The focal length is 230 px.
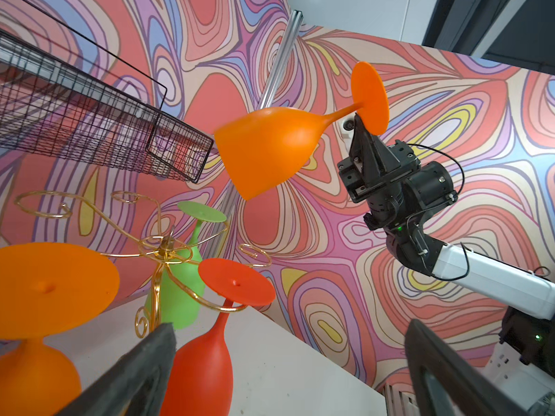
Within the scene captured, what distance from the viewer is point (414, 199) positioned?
372 mm

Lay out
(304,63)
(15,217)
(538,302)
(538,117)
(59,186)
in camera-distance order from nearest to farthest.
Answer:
(538,302)
(15,217)
(59,186)
(538,117)
(304,63)

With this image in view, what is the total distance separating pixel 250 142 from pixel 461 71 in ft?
2.493

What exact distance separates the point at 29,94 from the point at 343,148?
28.55 inches

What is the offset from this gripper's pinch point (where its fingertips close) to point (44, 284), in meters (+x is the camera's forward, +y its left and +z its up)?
(0.053, 0.148, 0.005)

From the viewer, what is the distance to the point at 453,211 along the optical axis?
66.1 centimetres

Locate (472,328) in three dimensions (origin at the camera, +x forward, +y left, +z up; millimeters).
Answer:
(650, -555, -321)

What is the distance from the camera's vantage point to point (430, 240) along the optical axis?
1.212 feet

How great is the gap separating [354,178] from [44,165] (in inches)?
20.21

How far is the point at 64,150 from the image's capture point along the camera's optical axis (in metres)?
0.415

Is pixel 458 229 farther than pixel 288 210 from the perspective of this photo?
No

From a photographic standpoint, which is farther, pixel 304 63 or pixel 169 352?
pixel 304 63

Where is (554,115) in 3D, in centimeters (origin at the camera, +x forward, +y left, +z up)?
(58.3, -72.4, 22.8)

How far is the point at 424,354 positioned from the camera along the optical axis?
81 millimetres

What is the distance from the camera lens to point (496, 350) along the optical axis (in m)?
0.398

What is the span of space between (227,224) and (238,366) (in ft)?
1.581

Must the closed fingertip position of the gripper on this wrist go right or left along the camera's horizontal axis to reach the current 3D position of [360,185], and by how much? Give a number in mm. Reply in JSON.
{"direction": "right", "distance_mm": 123}

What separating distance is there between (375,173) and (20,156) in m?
0.538

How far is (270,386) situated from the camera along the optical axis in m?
0.558

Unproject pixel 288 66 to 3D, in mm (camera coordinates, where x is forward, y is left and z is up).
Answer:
(845, -40, 487)

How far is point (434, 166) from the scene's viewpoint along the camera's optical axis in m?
0.367

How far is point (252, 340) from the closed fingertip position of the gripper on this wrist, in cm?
65.8

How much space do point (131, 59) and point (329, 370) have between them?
0.868 metres

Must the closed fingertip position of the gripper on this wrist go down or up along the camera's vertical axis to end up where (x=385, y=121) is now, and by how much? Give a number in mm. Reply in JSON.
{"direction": "up", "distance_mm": 134}

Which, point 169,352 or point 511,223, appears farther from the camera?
point 511,223

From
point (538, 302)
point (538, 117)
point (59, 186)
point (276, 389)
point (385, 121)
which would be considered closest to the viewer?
point (385, 121)

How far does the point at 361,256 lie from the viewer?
75.0cm
